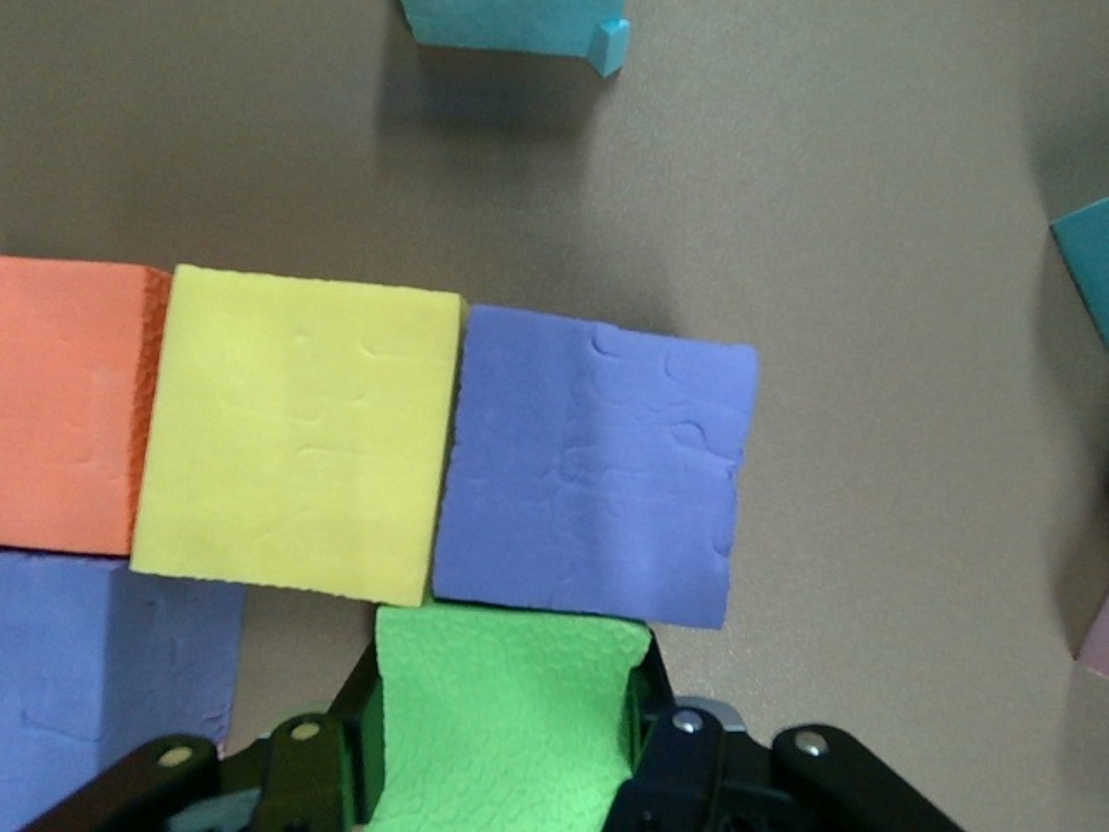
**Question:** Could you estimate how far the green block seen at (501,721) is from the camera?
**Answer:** 13.0 cm

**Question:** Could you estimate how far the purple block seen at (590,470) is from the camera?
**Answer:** 13.3 cm

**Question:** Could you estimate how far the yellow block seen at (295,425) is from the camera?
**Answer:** 13.2 cm

